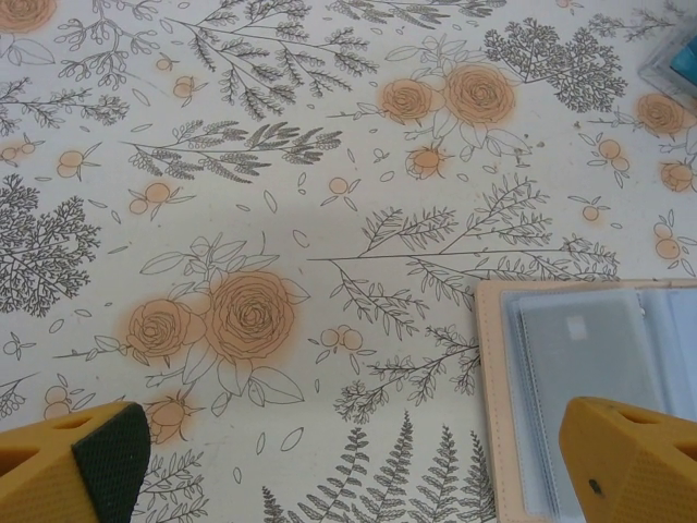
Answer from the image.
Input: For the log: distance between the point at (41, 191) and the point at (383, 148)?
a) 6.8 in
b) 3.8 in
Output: a) 6.8 in
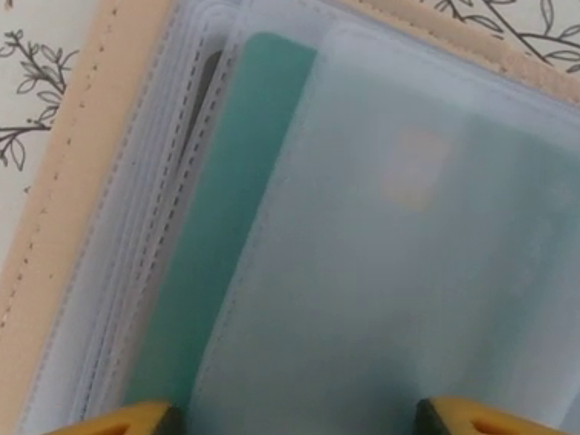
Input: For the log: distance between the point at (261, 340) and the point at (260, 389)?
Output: 0.3 in
